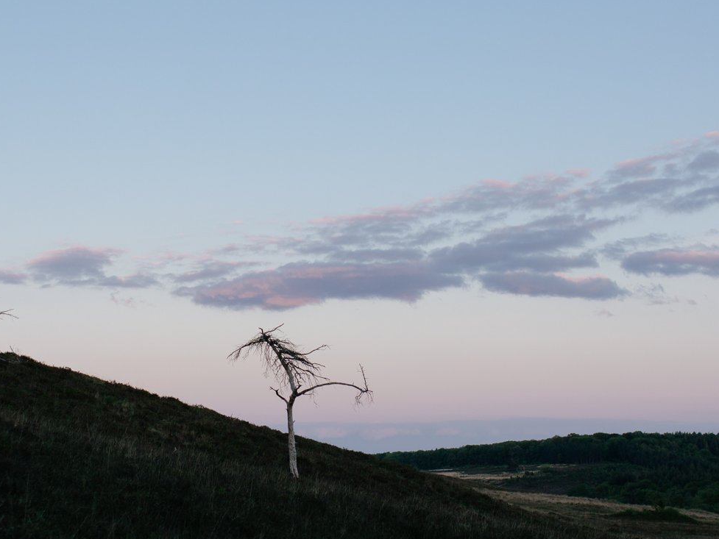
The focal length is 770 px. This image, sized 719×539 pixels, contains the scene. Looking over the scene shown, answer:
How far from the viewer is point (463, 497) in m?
37.4

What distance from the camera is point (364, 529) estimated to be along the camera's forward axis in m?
13.5

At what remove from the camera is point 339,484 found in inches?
911

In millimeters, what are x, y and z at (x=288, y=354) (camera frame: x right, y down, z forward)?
(-2435, 2912, 25945)

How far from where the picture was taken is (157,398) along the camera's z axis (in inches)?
1496

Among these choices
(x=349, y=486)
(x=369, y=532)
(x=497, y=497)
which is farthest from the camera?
(x=497, y=497)

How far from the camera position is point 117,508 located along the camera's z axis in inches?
411

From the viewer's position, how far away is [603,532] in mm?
25999

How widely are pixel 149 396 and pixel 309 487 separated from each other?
22258mm

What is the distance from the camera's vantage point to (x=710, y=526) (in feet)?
169

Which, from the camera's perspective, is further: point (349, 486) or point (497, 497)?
point (497, 497)

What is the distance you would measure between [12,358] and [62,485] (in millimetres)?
27299

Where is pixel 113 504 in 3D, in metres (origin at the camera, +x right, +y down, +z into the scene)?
(-3.56, 3.41, 10.58)

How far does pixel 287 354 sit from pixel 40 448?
12.7 metres

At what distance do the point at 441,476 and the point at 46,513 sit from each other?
40.9 meters

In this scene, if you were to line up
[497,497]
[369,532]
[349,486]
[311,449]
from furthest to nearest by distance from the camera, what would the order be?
[497,497]
[311,449]
[349,486]
[369,532]

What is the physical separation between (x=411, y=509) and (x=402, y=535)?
359cm

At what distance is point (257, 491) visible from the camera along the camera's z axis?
14.8 metres

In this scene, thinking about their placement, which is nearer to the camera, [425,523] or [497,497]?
[425,523]

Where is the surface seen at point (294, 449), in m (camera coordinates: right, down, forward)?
(-2.31, 6.41, 26.63)

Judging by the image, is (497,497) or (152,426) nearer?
(152,426)

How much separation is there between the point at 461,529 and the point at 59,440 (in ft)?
28.2

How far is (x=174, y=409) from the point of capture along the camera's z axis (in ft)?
120
